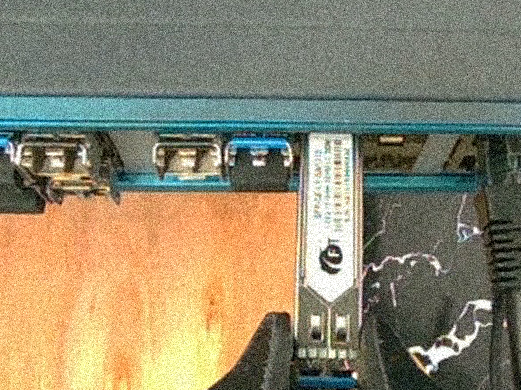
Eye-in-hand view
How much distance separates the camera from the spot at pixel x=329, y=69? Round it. 14 cm.
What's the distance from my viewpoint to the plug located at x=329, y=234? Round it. 14 cm.
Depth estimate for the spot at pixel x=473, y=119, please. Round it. 13 cm.
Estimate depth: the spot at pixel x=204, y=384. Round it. 42 cm.
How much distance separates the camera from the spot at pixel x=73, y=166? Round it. 15 cm.
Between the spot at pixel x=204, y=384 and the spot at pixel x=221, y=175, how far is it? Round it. 30 cm.
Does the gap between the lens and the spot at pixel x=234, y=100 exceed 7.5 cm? Yes.
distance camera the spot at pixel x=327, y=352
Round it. 13 cm.
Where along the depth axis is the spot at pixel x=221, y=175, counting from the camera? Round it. 15 cm.
